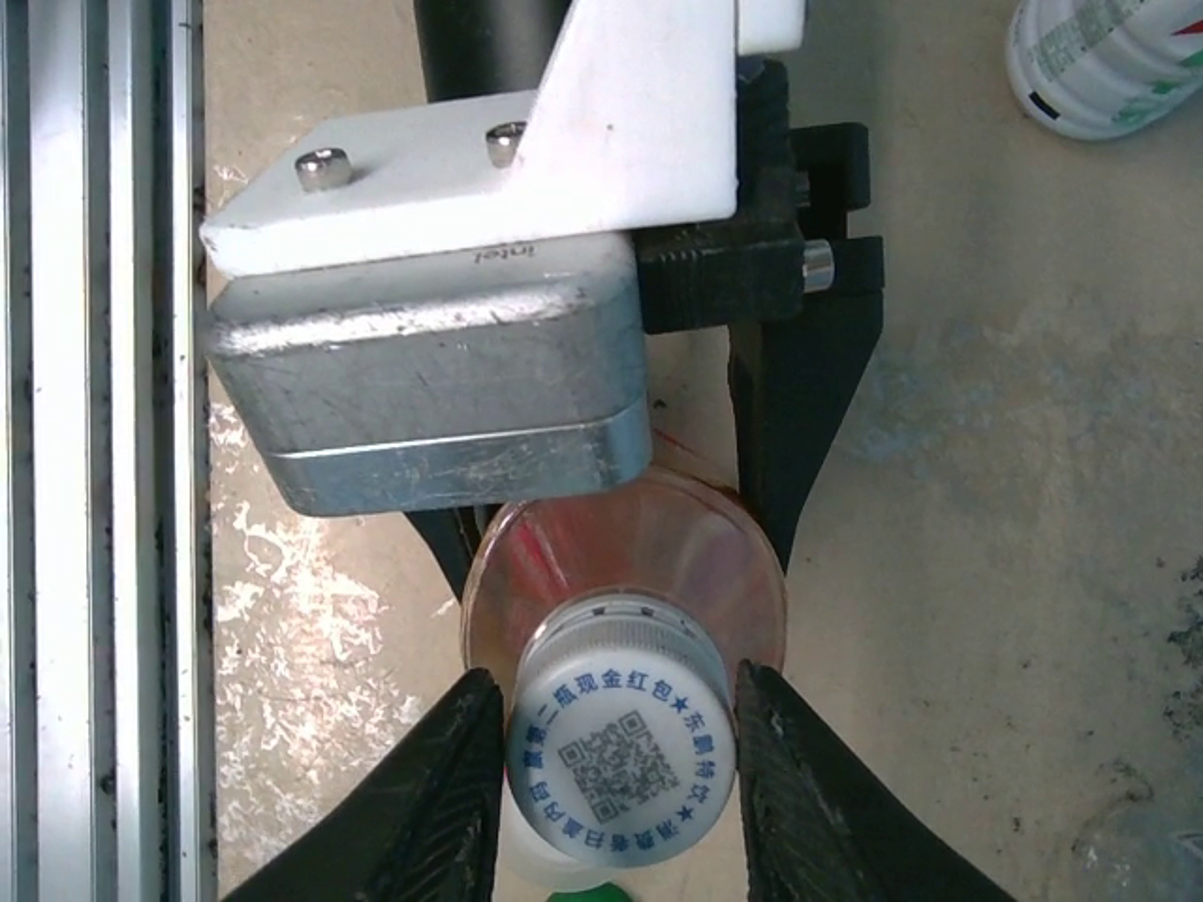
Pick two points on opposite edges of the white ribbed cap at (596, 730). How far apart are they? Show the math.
True size: about 2.8 cm
Edge pixels: (510, 730), (732, 730)
Size in the image = 732 - 510 = 222 px
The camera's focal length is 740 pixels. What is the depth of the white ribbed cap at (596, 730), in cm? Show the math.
Depth = focal length * true size / size in the image = 740 * 2.8 / 222 = 9.3 cm
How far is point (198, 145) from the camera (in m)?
0.278
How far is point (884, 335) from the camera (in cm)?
27.9
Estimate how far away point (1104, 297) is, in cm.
28.0
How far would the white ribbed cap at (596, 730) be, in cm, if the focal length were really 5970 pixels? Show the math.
Depth = focal length * true size / size in the image = 5970 * 2.8 / 222 = 75.3 cm
